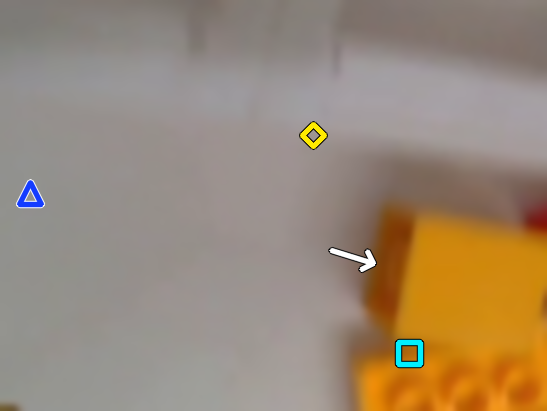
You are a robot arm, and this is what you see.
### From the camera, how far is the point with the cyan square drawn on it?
8.6 in

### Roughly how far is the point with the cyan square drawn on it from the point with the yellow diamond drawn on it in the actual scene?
2.6 in

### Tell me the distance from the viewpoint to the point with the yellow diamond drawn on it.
8.6 in

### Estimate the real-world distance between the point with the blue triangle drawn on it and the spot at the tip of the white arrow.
3.7 in

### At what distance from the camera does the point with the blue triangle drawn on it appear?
8.3 in

